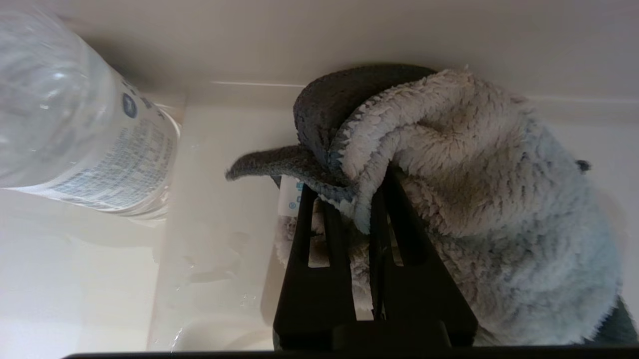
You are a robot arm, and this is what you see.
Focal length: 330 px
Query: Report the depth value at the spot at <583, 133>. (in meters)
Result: Approximately 0.181 meters
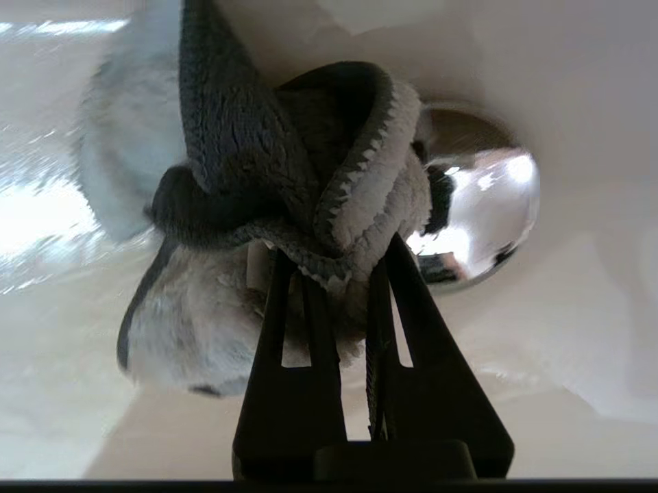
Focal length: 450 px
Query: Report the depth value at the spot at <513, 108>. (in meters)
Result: Approximately 0.155 meters
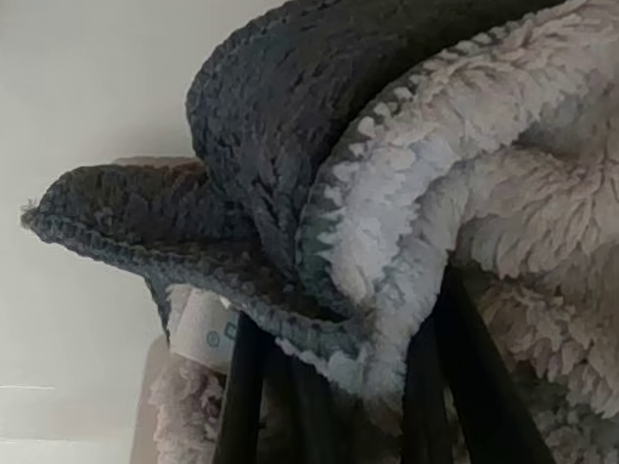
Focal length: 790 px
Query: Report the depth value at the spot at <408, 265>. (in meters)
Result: Approximately 0.104 meters
